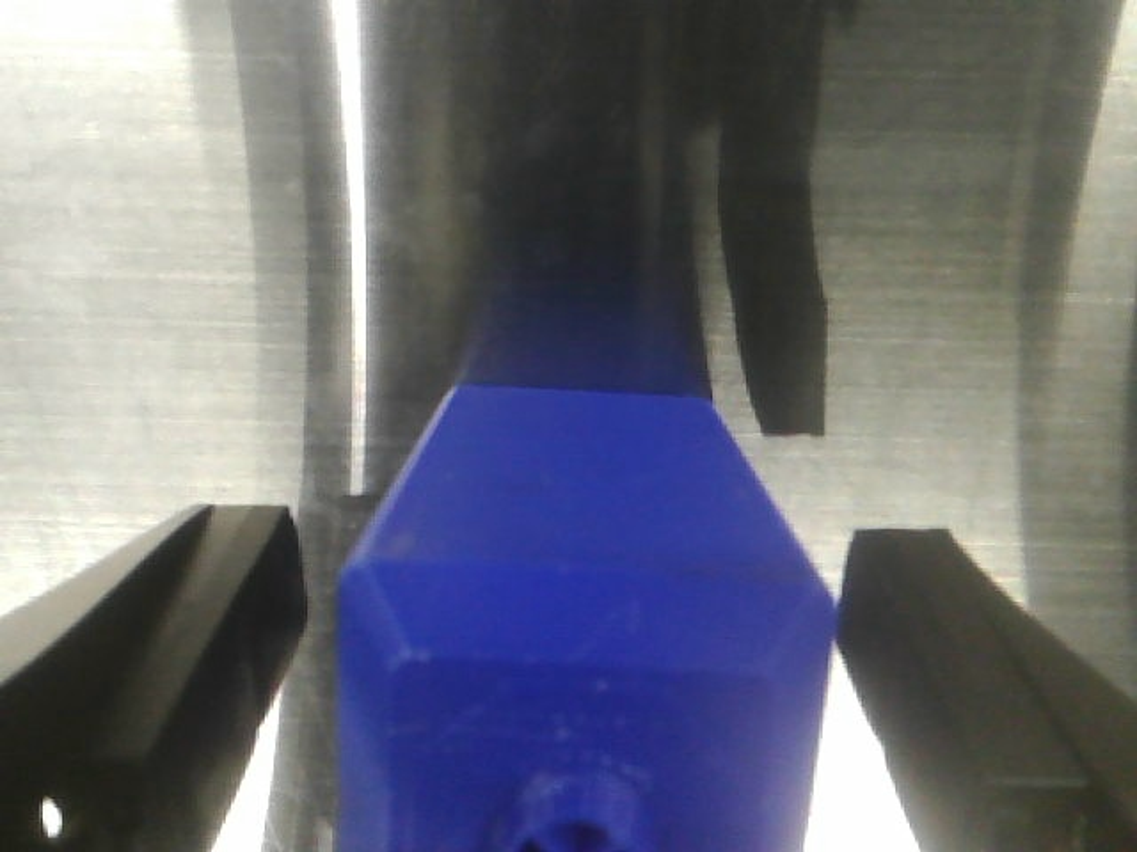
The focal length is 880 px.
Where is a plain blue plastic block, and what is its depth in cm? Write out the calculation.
Position in the image: (587, 613)
Edges: (340, 618), (832, 621)
Size in the image = sqrt((832 - 340)^2 + (621 - 618)^2) = 492 px
Physical size ≈ 4.6 cm
Distance = focal length * physical size / size in the image = 880 * 4.6 / 492 = 8.2 cm
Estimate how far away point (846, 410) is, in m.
0.146
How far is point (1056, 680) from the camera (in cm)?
8.0
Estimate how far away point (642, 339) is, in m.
0.145
